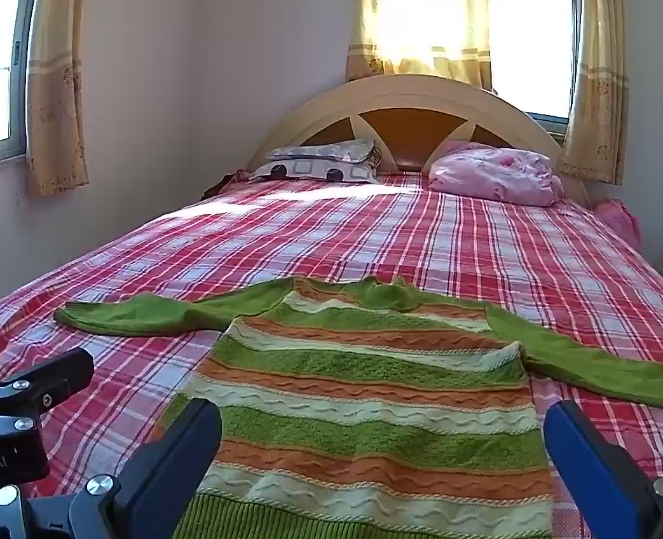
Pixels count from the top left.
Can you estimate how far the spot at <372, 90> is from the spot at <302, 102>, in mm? 419
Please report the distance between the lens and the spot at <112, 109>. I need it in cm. 168.4
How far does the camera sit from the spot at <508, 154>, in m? 1.534
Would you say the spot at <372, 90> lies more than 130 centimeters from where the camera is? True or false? True.
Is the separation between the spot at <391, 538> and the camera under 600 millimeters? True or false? True.
